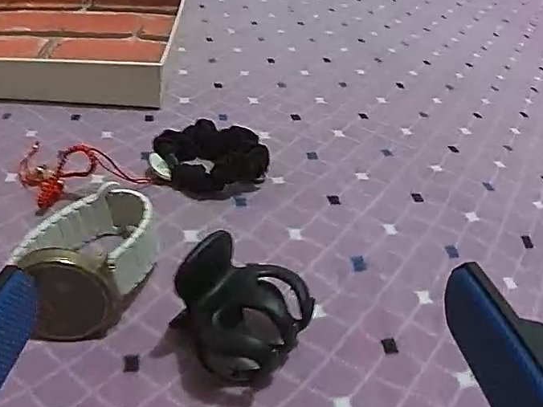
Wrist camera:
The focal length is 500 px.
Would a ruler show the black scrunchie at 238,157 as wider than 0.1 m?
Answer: No
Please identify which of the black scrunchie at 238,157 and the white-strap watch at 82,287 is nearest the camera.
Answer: white-strap watch
